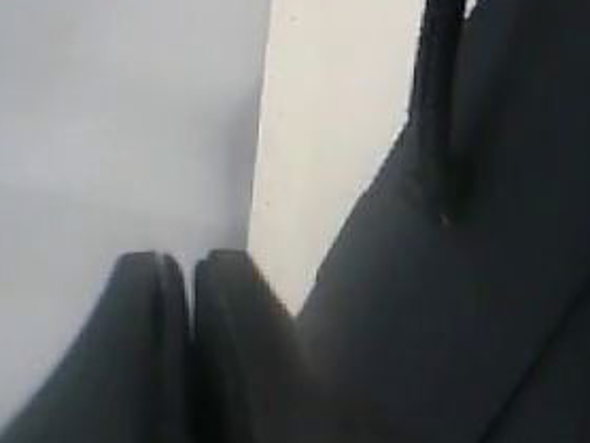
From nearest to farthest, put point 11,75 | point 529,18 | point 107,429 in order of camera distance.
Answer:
1. point 107,429
2. point 529,18
3. point 11,75

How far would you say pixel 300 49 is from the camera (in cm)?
37.5

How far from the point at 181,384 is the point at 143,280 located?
0.053 feet

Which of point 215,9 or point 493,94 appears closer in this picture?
point 493,94

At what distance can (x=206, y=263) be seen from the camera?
11.3 centimetres

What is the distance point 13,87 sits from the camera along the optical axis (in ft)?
1.176

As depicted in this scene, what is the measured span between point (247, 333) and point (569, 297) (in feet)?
0.247

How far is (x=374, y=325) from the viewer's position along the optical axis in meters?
0.198

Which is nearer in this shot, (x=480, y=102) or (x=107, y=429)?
(x=107, y=429)

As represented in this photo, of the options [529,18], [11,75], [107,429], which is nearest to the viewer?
[107,429]

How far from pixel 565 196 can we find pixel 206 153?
24.5 cm

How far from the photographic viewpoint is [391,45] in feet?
1.053

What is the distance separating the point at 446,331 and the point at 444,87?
0.133ft

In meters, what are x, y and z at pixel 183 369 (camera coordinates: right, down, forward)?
(-0.011, 0.014, 0.104)

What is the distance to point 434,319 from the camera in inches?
7.22

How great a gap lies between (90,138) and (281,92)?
0.072 meters

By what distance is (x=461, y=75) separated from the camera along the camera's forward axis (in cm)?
18.4

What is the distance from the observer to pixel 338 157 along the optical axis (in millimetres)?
339

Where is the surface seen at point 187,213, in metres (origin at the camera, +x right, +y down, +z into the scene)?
(-0.040, -0.003, 0.388)

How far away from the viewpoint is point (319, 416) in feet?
0.270

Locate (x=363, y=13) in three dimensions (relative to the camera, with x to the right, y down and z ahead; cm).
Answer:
(2.3, -6.7, 33.8)

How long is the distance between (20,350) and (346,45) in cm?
15.0

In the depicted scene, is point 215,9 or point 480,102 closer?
point 480,102
